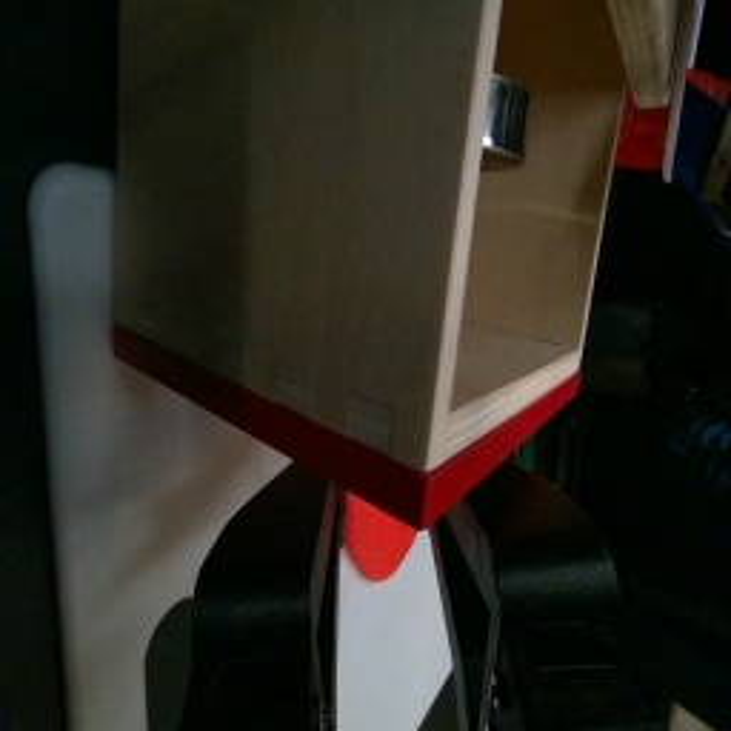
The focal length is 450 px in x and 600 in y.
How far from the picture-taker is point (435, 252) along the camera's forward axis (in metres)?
0.061

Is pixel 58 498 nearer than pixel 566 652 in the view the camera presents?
No

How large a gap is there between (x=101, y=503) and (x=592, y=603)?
12.1 cm

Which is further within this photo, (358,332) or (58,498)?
(58,498)

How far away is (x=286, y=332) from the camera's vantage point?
7.9 cm

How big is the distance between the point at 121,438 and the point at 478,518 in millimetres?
98

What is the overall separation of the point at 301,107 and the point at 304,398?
0.037m

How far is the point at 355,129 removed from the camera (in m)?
0.068

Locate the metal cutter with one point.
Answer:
[506, 115]

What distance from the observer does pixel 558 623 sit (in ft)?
0.235

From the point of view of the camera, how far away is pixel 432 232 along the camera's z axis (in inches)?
2.41

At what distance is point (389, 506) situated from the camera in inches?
2.71

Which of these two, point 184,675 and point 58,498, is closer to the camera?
point 184,675

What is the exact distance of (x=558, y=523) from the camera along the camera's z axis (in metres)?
0.080

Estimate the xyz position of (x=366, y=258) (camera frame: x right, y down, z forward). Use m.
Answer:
(0.000, -0.012, 0.068)

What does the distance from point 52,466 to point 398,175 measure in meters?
0.105

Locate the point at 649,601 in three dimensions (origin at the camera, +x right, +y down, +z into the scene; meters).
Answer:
(0.369, 0.228, 0.573)

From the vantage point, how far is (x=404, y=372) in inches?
2.58
